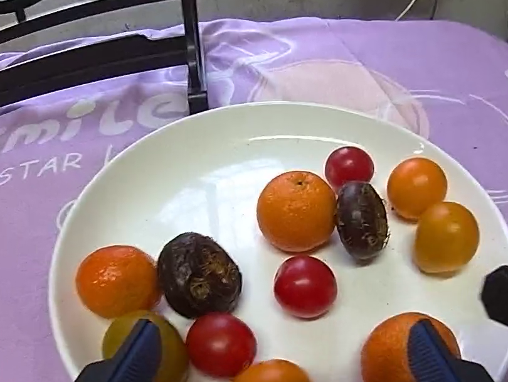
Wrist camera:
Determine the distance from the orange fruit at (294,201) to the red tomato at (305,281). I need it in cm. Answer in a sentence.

The vector from the orange fruit at (294,201) to the red tomato at (305,281) has a length of 4.6 centimetres.

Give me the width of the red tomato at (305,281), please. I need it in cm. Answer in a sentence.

The breadth of the red tomato at (305,281) is about 3.0 centimetres.

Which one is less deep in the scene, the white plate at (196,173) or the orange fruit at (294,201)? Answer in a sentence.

Weighing the white plate at (196,173) against the orange fruit at (294,201) for camera distance, the nearer is the orange fruit.

